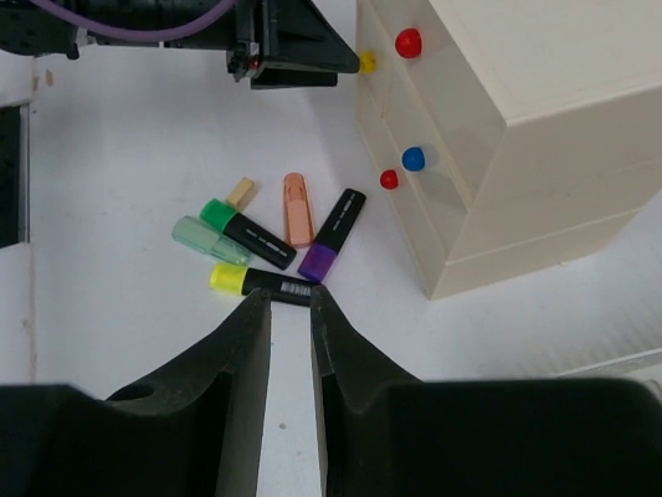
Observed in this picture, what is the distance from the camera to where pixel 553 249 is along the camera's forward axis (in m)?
0.419

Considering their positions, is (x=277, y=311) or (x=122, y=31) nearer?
(x=122, y=31)

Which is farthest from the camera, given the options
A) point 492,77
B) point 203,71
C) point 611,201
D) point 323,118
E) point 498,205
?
point 203,71

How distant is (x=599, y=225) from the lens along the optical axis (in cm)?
40.0

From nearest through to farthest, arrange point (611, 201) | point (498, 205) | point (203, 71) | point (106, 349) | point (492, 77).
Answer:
point (492, 77) → point (498, 205) → point (611, 201) → point (106, 349) → point (203, 71)

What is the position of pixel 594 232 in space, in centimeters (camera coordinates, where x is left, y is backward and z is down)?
(-21.6, -41.1, -1.3)

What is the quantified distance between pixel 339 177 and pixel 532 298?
220 mm

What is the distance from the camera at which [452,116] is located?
0.976 feet

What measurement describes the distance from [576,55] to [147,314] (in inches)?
15.40

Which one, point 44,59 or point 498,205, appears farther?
point 44,59

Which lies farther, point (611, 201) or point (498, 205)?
point (611, 201)

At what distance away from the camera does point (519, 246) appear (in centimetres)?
39.0

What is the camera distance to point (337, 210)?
19.00 inches

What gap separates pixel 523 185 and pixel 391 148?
0.169 meters

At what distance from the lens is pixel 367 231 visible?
19.12 inches

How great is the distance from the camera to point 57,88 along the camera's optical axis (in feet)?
1.919

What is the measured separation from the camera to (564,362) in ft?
1.396

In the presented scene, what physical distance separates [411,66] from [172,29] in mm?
169

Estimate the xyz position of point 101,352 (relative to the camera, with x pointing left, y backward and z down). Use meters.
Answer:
(0.207, -0.434, 0.093)

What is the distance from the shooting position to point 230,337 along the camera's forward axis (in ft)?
0.332

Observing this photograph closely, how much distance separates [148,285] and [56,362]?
0.104 metres

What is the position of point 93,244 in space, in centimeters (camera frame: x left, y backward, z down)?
(24.0, -48.5, -0.4)

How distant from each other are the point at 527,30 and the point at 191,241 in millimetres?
335
